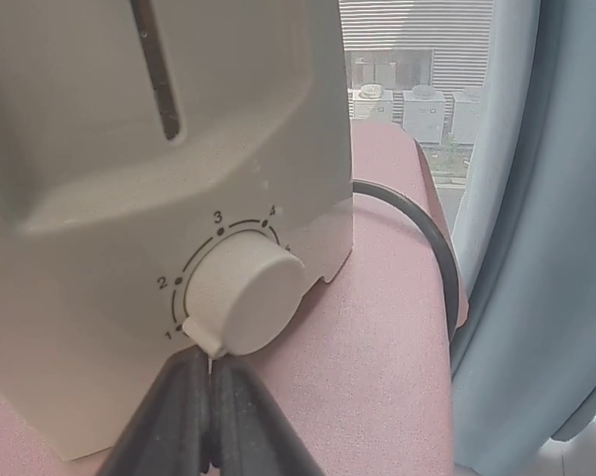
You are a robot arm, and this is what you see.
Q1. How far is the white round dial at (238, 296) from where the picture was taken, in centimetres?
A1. Around 8 centimetres

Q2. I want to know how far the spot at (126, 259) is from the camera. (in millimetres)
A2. Around 72 millimetres

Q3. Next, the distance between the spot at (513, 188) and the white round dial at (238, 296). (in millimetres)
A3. Around 411 millimetres

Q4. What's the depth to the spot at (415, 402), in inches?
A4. Around 5 inches

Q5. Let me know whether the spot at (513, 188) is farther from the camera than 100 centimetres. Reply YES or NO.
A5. NO

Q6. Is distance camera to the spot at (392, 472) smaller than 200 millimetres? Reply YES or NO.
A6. YES

